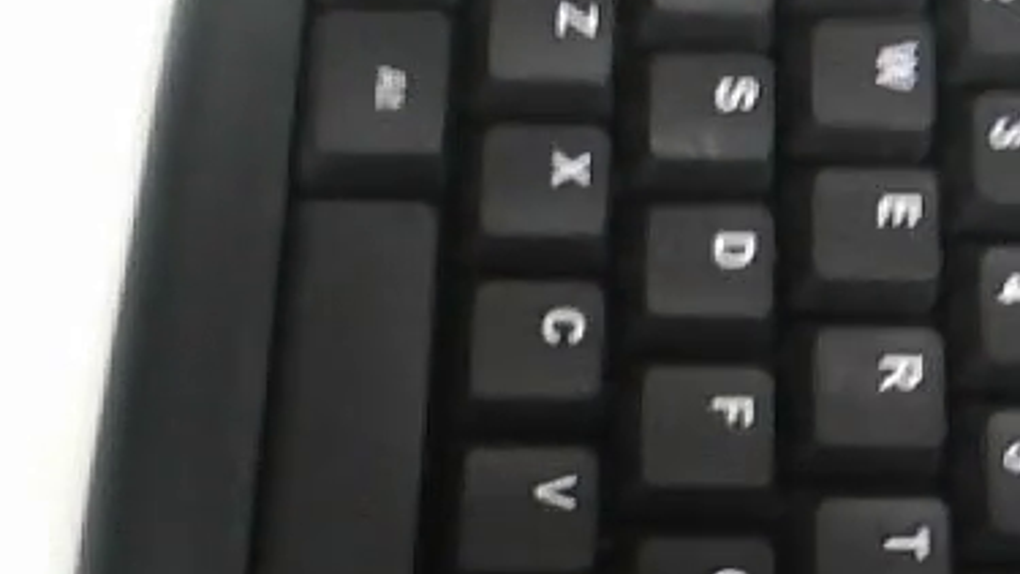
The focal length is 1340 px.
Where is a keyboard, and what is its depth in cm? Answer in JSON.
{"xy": [730, 191], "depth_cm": 15.5}
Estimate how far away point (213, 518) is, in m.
0.145
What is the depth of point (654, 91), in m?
0.156
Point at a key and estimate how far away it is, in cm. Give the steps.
Pixel: (379, 66)
Edges: (375, 14), (375, 194)
Span in the image = 194 - 14 = 180 px
Real span ≈ 2.1 cm
Distance = focal length * real span / span in the image = 1340 * 2.1 / 180 = 15.6 cm
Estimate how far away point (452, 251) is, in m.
0.153
